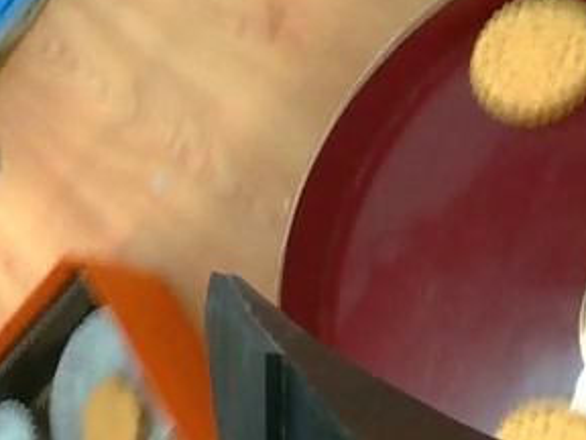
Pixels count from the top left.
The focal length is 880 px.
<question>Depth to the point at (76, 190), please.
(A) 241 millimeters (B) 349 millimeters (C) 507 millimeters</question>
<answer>C</answer>
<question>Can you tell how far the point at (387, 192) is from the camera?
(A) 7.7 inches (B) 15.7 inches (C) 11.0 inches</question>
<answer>B</answer>
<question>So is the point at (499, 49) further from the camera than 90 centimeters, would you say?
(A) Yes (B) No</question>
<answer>B</answer>
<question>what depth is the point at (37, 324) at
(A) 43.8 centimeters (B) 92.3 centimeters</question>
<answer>A</answer>
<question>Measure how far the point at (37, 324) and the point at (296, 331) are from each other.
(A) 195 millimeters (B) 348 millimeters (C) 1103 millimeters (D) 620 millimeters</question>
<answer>B</answer>
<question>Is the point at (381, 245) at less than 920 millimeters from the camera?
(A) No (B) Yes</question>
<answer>B</answer>
